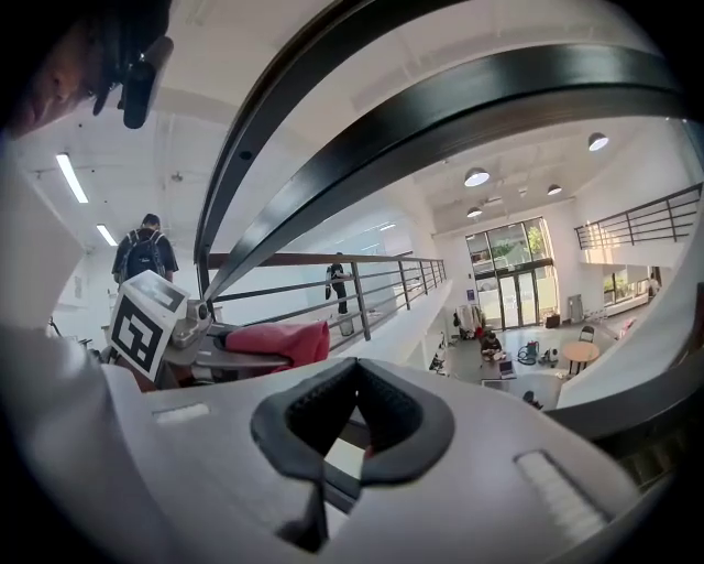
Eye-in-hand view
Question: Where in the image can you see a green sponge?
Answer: Green sponge not found.

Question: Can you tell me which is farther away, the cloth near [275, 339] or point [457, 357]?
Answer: point [457, 357]

